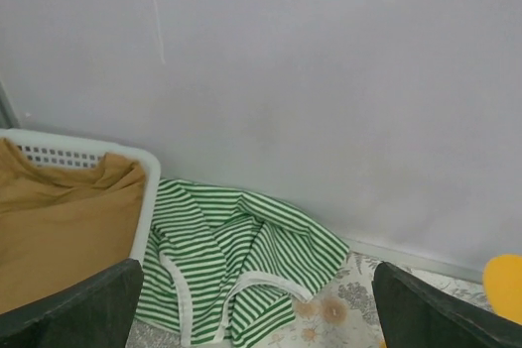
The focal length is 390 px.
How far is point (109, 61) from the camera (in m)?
0.446
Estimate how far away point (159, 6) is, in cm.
38.4
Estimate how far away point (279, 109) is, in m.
0.463
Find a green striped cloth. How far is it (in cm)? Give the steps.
Location: (230, 252)
Edge pixels: (229, 338), (258, 194)
Apparent size = sqrt((258 - 229)**2 + (338 - 194)**2) = 147 px
Actual size ~ 21.5 cm
Distance = focal length * actual size / apparent size = 390 * 21.5 / 147 = 57.0 cm
